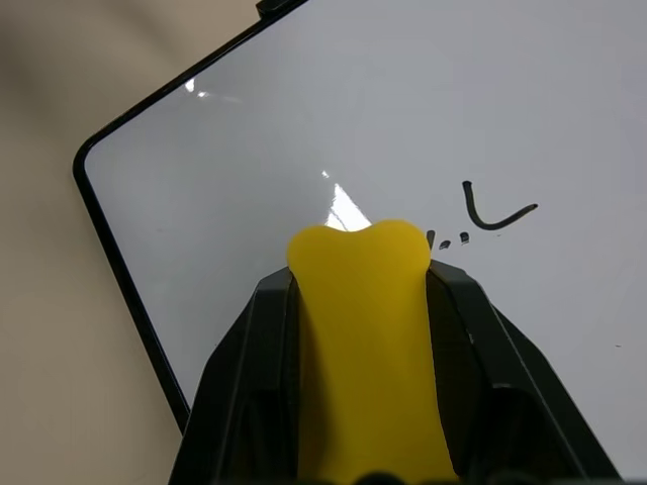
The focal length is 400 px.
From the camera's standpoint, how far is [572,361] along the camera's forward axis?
10.0cm

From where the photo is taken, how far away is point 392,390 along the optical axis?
8.2cm

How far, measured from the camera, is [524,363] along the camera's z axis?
6.4 centimetres

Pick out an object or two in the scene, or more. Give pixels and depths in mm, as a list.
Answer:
- drawings [489, 226]: 116 mm

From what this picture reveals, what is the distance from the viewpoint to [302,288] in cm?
9.1

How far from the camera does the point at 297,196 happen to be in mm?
132

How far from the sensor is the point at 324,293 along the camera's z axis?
0.090m

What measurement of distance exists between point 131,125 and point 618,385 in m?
0.179

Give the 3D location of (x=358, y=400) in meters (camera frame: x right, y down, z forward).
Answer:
(0.008, 0.033, 0.082)

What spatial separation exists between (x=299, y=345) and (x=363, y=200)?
0.058m

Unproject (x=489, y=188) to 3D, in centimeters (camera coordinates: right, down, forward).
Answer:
(5.2, -1.6, 12.0)

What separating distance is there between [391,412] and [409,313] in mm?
21

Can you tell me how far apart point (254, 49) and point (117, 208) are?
0.081 m

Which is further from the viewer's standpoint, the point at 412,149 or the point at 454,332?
the point at 412,149

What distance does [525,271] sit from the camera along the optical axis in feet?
0.361

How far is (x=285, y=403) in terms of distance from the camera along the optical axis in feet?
0.206

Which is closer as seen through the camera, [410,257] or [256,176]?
[410,257]

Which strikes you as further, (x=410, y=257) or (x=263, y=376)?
(x=410, y=257)
